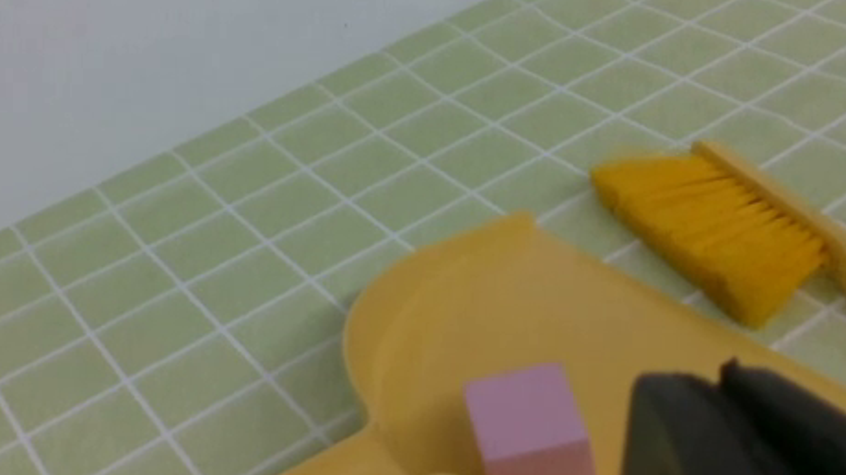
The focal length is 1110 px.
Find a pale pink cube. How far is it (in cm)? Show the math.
Position in the image: (526, 418)
Opposite edges: (481, 453), (584, 427)
Apparent size = sqrt((584 - 481)^2 + (453 - 427)^2) = 106 px
Actual size ≈ 3.6 cm
Distance = focal length * actual size / apparent size = 1110 * 3.6 / 106 = 37.7 cm
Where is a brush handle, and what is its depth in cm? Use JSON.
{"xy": [845, 247], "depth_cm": 44.8}
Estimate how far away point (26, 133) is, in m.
0.578
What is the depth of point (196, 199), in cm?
59.1
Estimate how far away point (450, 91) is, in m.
0.630
